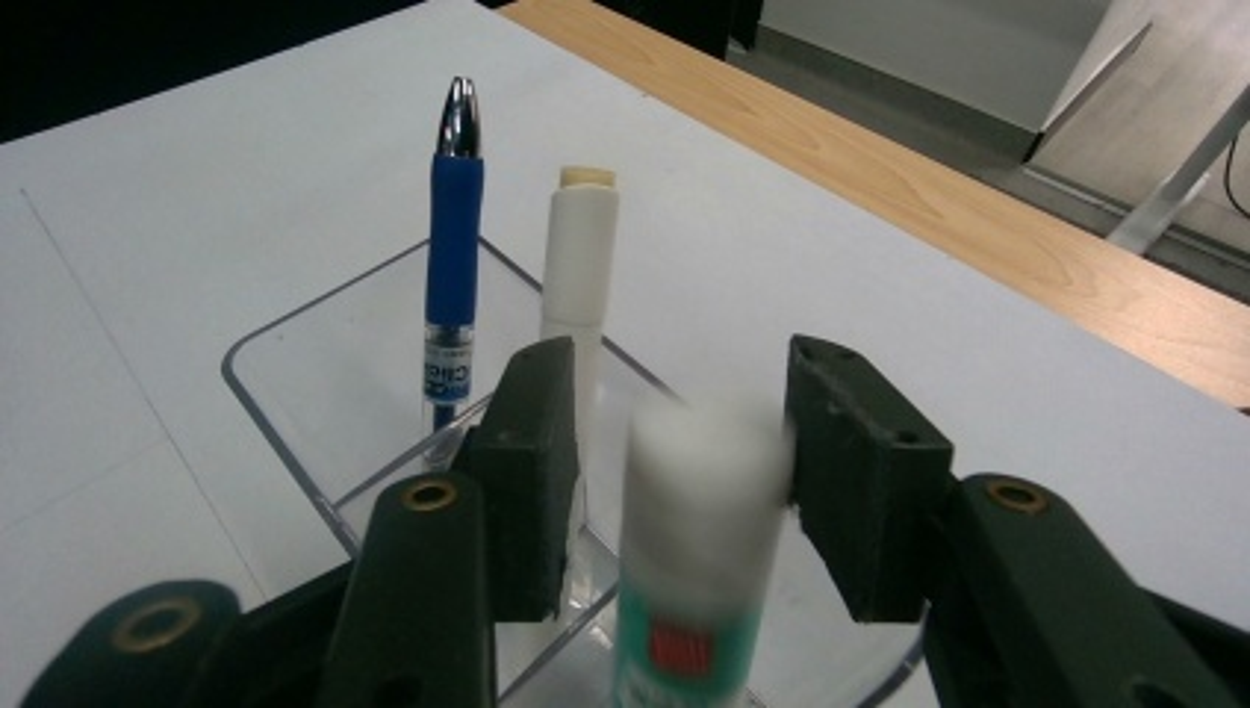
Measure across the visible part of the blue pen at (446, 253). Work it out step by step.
Real span ≈ 1.1 cm
Endpoints: (427, 252), (477, 255)
Span in pixels = √((477 - 427)² + (255 - 252)²) = 50 px
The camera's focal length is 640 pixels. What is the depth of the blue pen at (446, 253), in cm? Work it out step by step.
Depth = focal length × real span / span in pixels = 640 × 1.1 / 50 = 14.1 cm
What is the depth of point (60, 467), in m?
0.223
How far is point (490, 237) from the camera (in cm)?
30.3
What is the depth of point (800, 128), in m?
0.403
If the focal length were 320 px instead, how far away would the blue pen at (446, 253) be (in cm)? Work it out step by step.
Depth = focal length × real span / span in pixels = 320 × 1.1 / 50 = 7.0 cm
